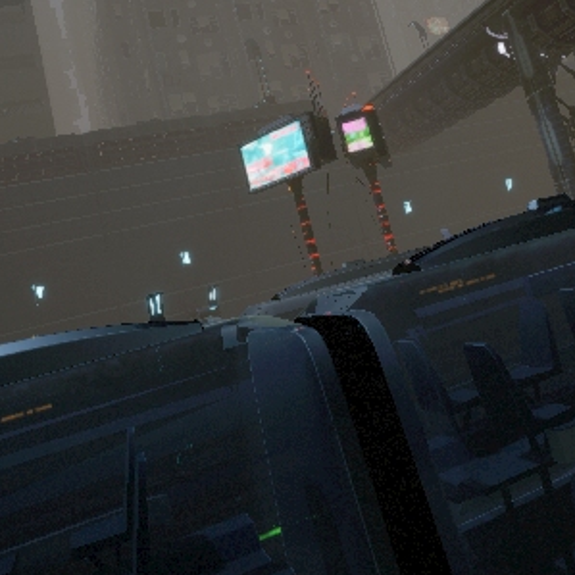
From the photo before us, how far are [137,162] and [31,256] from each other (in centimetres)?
604

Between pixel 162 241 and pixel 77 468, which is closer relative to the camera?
pixel 77 468

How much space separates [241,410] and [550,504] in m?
6.94

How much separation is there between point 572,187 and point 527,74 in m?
3.97

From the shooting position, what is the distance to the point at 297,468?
5414mm

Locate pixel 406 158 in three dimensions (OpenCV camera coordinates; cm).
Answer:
(633, -688, 3166)

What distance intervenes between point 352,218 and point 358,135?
14.1 m

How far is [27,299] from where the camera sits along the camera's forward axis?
26.5 meters

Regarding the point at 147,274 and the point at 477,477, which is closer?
the point at 477,477

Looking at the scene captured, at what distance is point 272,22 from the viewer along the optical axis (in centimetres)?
4042

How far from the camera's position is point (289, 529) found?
619 centimetres

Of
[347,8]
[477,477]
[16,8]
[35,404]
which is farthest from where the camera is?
[347,8]

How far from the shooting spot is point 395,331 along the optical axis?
40.6 feet

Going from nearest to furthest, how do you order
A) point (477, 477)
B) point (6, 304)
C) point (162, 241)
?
1. point (477, 477)
2. point (6, 304)
3. point (162, 241)

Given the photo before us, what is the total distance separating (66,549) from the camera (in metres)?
5.78

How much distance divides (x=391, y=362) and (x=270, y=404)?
66.7 inches

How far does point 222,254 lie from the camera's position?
2884 centimetres

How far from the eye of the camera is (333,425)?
425cm

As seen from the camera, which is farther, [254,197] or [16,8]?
[16,8]

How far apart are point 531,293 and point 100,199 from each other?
2322 cm

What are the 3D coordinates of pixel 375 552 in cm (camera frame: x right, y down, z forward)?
(55, 156, 413)

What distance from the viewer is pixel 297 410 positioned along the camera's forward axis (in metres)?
5.01

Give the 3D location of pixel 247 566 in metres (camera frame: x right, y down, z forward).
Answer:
(-0.29, 2.05, 5.23)
